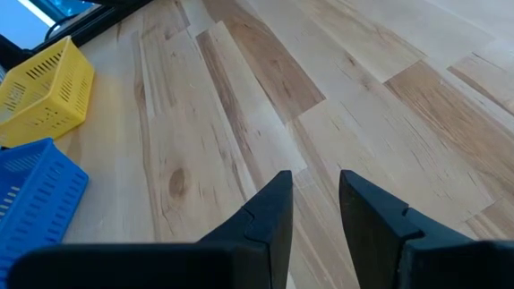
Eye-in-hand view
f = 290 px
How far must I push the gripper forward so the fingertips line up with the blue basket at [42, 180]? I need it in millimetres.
About 133 mm

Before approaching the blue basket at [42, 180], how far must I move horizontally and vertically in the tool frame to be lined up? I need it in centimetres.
Left by 23.6 cm; down by 7.6 cm

